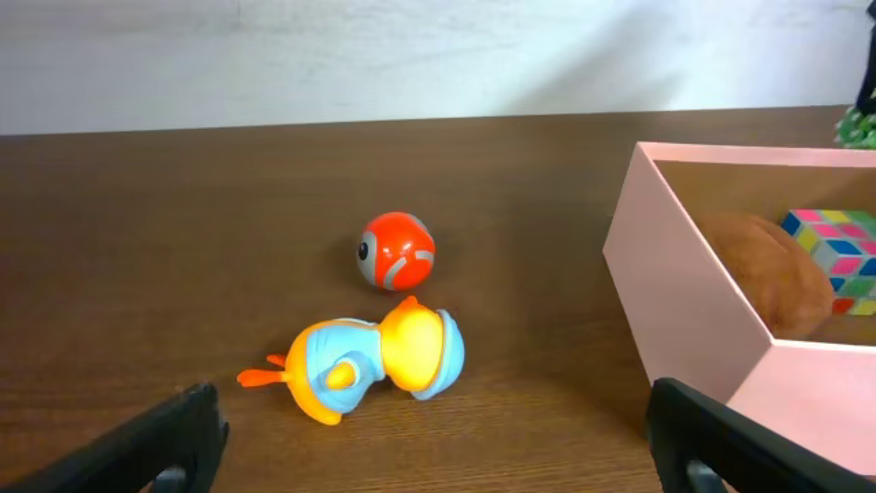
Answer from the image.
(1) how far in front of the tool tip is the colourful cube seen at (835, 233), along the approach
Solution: about 8.4 inches
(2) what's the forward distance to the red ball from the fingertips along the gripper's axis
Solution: about 8.2 inches
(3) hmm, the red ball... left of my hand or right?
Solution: left
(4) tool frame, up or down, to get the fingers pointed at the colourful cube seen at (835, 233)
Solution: down
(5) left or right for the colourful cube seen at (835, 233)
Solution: right
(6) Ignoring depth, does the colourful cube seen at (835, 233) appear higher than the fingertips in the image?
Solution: yes
